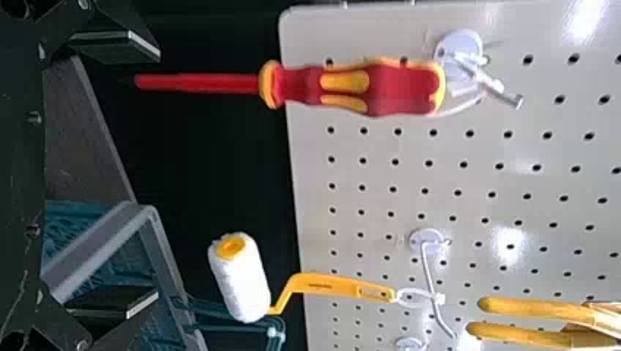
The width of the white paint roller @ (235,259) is 4.1 cm.
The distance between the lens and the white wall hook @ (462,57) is 23.0 cm.
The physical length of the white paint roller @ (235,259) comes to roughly 8.4 cm.
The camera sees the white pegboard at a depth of 28.0 cm.
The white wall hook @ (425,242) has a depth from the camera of 31.8 cm.
